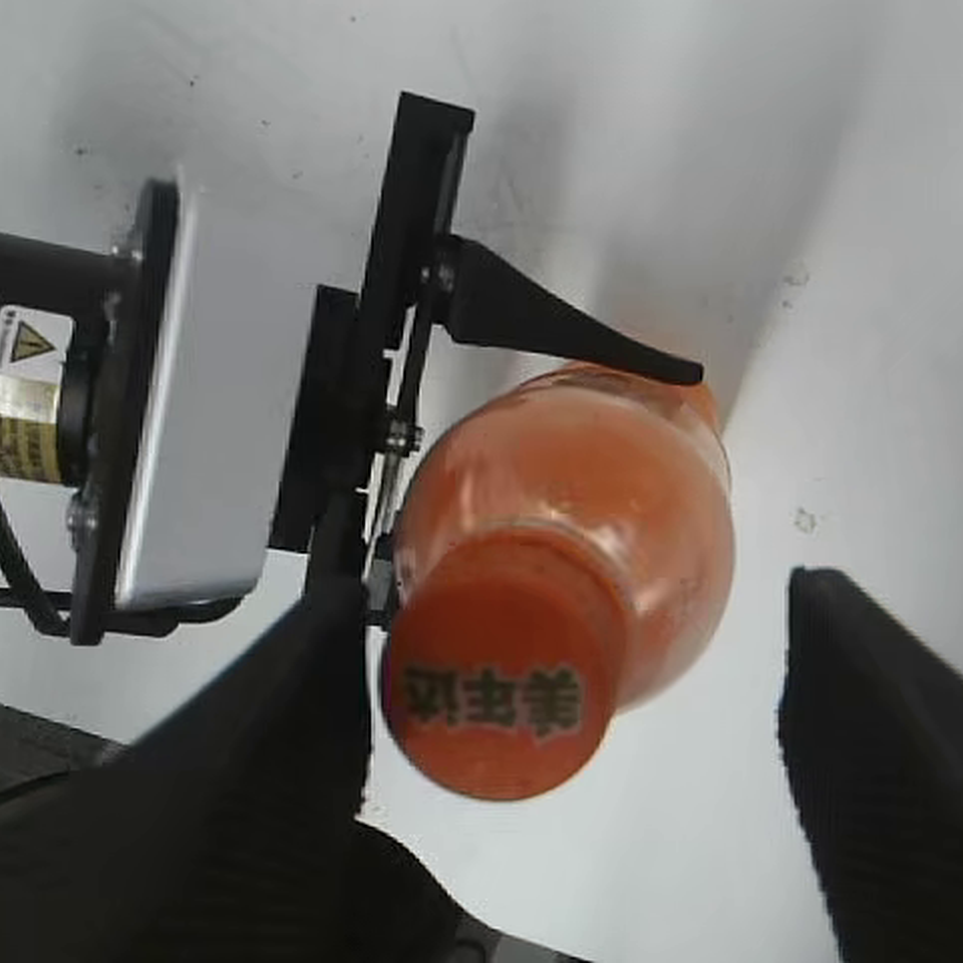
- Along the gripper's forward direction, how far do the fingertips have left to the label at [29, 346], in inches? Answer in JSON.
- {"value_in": 4.2}
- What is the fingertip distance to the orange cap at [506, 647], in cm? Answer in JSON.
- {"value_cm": 1.0}
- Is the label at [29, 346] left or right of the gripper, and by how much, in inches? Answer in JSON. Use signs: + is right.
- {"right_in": -4.6}
